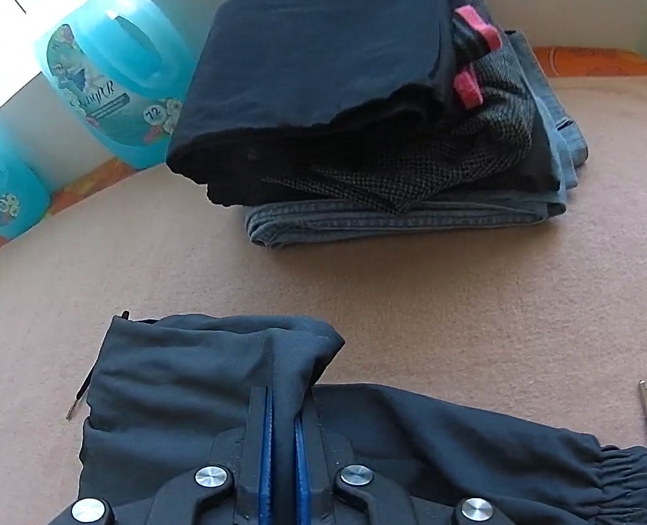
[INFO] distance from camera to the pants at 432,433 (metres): 0.151
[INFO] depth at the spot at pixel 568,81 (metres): 0.315
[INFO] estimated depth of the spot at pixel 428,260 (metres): 0.241
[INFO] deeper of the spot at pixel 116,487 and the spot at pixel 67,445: spot at pixel 67,445
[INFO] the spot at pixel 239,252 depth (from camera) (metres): 0.295
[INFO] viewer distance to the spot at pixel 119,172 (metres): 0.468
